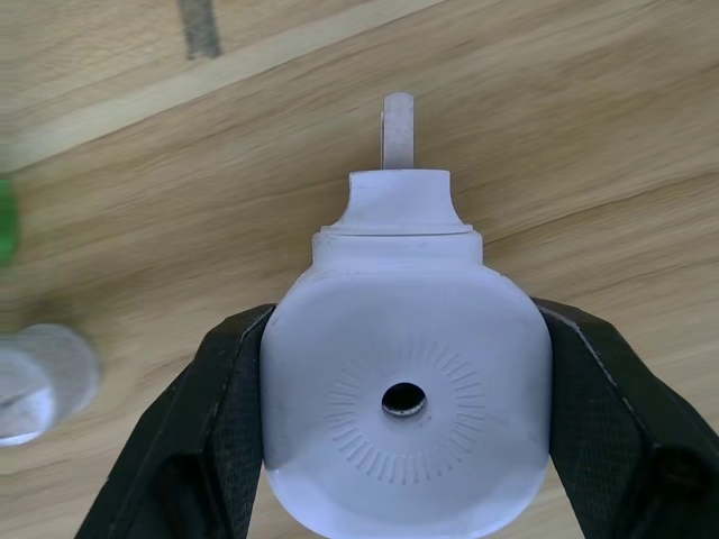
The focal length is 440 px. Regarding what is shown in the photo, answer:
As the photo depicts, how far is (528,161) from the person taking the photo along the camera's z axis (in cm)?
11.5

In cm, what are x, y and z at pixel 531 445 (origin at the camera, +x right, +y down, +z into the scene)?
(3.2, 3.3, 8.1)

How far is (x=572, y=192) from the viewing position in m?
0.117

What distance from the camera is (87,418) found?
0.133 m

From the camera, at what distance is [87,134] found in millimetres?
118

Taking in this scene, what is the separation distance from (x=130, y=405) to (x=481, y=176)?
122mm

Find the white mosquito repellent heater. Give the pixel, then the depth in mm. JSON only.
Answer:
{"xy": [404, 393], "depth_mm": 88}

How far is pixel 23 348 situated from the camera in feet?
0.399

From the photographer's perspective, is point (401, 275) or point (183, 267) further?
point (183, 267)

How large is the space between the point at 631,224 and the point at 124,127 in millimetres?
140

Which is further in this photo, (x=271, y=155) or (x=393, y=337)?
(x=271, y=155)

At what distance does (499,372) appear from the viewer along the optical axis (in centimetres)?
8.1

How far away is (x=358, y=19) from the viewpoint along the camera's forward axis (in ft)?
0.362

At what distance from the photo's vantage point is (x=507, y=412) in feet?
0.266

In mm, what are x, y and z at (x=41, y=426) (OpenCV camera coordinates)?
(-92, 46, 127)

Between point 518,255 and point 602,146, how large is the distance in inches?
1.41

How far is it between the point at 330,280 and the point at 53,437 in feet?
0.385
